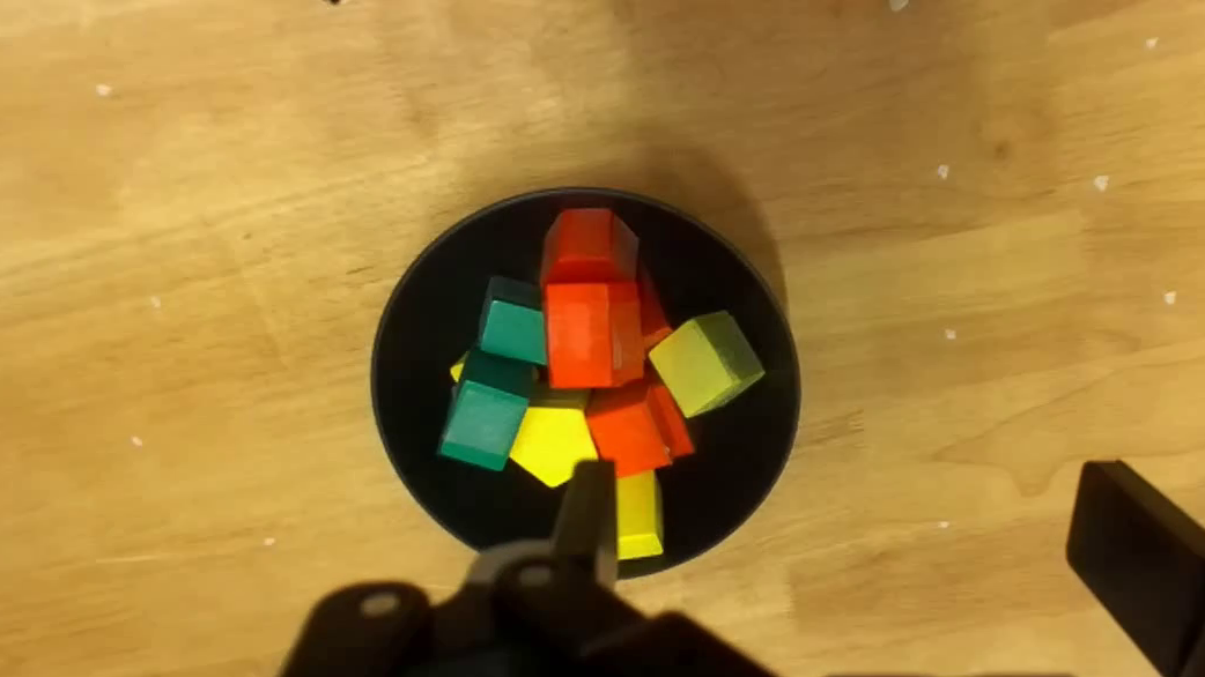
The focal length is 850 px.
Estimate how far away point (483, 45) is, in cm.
34.4
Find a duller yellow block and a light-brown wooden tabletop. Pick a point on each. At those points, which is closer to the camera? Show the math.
Duller yellow block: pixel (701, 370), depth: about 35.7 cm
Light-brown wooden tabletop: pixel (164, 577), depth: about 44.1 cm
Depths: 35.7 < 44.1
Closer to the camera: duller yellow block
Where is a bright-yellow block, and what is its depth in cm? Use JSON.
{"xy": [552, 443], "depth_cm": 36.6}
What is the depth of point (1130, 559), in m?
0.142
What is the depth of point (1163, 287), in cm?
40.1
